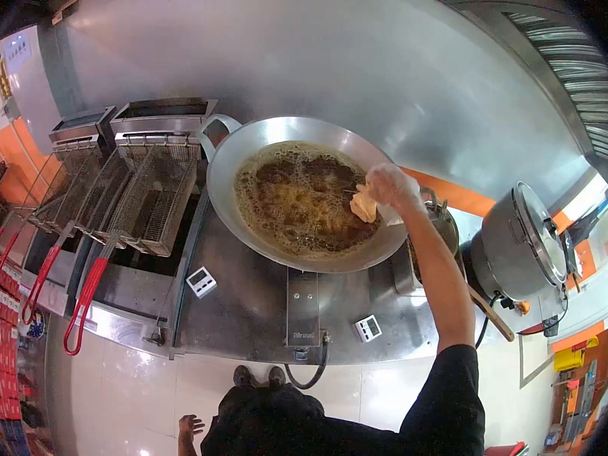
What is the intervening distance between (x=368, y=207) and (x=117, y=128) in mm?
860

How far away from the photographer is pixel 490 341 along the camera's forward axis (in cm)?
64.9

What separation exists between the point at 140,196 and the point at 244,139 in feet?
1.25

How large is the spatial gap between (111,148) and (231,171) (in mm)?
517

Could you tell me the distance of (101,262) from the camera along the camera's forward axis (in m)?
0.32

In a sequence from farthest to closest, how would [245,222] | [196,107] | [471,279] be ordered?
[471,279]
[196,107]
[245,222]

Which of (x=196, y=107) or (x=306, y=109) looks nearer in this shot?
(x=196, y=107)

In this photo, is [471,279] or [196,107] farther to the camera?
[471,279]

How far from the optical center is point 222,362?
1215 mm

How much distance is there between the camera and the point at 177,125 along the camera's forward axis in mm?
604

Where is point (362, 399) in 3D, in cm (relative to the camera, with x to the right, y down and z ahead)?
(40.3, 111.4, 118.9)

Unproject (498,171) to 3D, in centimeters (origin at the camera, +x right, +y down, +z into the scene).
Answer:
(106.9, -32.3, 91.4)

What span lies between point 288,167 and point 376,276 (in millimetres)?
464

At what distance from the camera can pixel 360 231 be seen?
567 millimetres

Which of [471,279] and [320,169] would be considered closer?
[320,169]

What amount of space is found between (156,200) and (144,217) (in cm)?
6.8

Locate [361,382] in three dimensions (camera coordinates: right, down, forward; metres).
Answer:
(0.391, 1.001, 1.250)

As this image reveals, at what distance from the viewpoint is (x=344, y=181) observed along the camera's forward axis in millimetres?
647

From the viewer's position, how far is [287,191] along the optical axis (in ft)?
1.92

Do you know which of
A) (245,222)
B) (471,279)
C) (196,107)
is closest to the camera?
(245,222)

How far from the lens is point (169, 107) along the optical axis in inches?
23.87

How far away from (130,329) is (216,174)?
50.2 centimetres

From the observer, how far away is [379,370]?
49.12 inches
